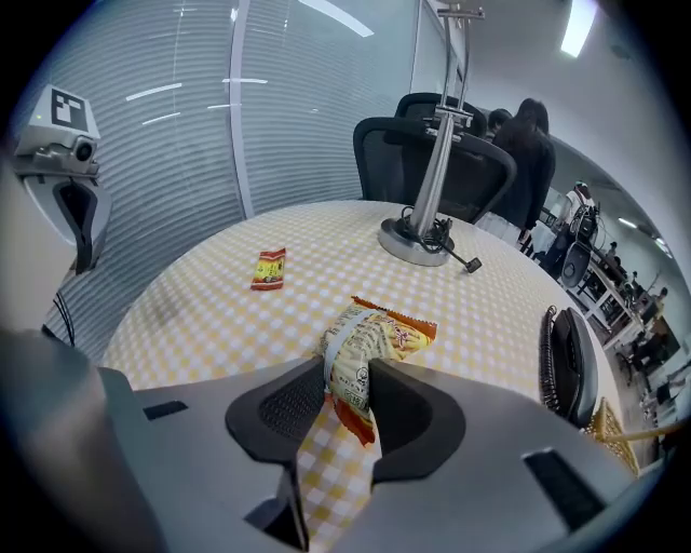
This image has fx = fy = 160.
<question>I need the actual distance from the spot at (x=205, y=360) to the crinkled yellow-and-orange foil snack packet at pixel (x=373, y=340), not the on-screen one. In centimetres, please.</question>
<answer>It comes to 16.7 cm.</answer>
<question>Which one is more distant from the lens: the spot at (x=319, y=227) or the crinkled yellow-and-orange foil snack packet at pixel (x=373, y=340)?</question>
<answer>The spot at (x=319, y=227), it's more distant.</answer>
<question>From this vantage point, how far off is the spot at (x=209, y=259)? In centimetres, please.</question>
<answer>Maybe 24.3 cm.</answer>
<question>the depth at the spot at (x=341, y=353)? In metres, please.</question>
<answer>It's 0.104 m away.</answer>
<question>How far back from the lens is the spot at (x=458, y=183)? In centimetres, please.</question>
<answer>41.6 cm.</answer>
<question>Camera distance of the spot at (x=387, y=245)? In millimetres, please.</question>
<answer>289 mm or so.</answer>
